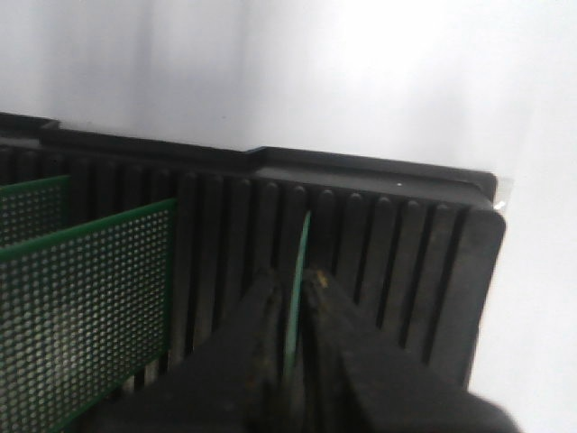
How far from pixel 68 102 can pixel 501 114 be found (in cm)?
17.2

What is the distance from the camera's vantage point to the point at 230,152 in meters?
0.164

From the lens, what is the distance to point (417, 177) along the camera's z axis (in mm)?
171

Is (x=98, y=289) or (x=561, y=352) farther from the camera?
(x=561, y=352)

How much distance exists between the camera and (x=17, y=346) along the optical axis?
112 millimetres

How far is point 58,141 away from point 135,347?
0.260 ft

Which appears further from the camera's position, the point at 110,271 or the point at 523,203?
the point at 523,203

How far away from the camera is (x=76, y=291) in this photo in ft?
0.408

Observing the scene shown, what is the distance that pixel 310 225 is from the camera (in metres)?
0.148

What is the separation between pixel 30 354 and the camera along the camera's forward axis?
4.56 inches

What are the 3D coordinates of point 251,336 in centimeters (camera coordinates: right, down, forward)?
(-0.6, 2.4, 7.6)

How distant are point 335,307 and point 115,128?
5.36 inches

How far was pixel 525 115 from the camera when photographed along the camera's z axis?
16.8cm

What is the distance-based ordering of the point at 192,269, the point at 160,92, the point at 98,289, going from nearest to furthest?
the point at 98,289 → the point at 192,269 → the point at 160,92

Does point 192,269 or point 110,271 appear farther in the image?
point 192,269

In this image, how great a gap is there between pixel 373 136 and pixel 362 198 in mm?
39

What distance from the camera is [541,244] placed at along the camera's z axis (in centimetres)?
17.5

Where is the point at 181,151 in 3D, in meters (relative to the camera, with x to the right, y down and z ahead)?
(-0.040, -0.017, 0.165)

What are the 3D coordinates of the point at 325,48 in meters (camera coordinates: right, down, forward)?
(0.014, -0.057, 0.171)

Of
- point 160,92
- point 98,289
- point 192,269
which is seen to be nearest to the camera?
point 98,289

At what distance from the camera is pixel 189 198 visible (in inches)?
5.91

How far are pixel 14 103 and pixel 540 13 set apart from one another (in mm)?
209

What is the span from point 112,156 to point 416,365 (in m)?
0.127
